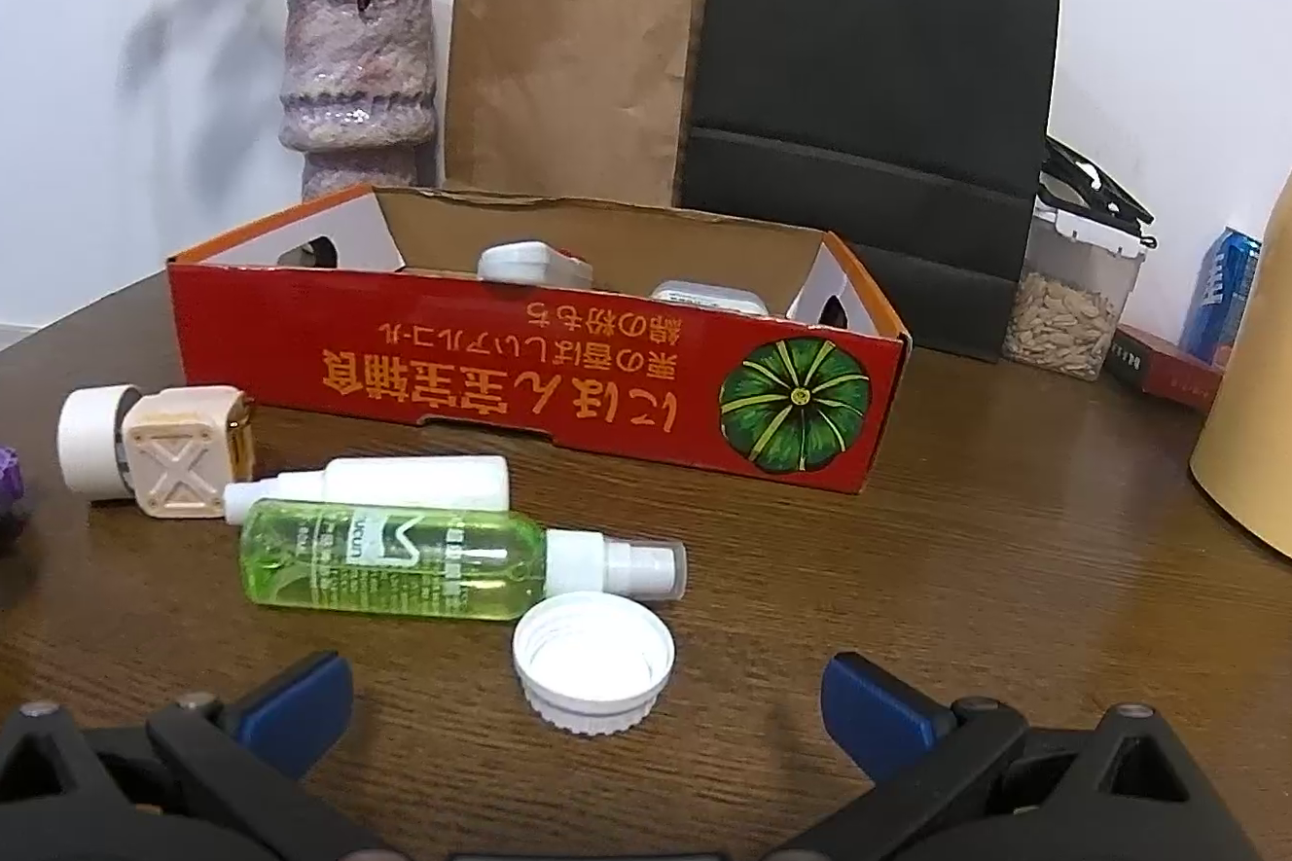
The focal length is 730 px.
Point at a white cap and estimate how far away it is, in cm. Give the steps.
Location: (590, 656)
Endpoints: (514, 637), (663, 686)
Apparent size = √((663 - 514)² + (686 - 637)²) = 157 px
Real size ≈ 4.1 cm
Depth = focal length · real size / apparent size = 730 · 4.1 / 157 = 19.1 cm
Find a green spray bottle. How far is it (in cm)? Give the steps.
Location: (422, 563)
Endpoints: (241, 552), (685, 576)
Apparent size = √((685 - 241)² + (576 - 552)²) = 445 px
Real size ≈ 13.0 cm
Depth = focal length · real size / apparent size = 730 · 13.0 / 445 = 21.3 cm
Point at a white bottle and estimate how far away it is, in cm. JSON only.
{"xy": [477, 484], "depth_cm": 22.9}
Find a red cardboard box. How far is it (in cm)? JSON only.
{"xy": [395, 335], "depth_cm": 28.8}
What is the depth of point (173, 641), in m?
0.189
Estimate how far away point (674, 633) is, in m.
0.216
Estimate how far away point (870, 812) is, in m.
0.065
